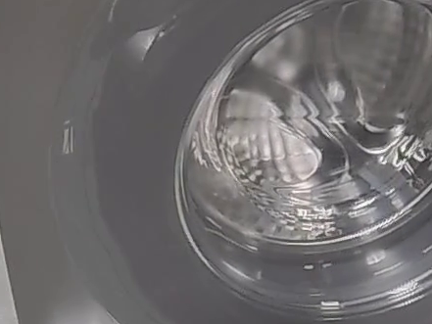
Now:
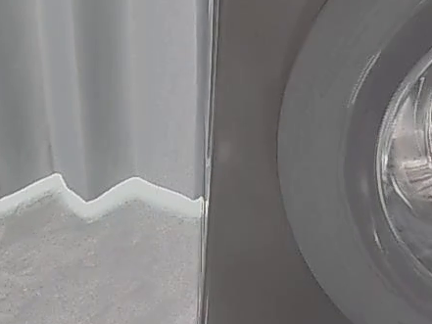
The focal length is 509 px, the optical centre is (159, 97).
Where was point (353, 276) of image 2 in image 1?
out of view
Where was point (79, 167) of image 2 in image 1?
out of view
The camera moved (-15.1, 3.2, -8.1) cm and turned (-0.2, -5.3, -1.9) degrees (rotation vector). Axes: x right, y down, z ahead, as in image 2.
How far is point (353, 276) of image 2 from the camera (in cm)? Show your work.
In image 1: out of view, so can't triangulate
Depth: about 52.2 cm
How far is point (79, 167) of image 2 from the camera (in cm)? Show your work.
In image 1: out of view, so can't triangulate
Depth: about 107.1 cm
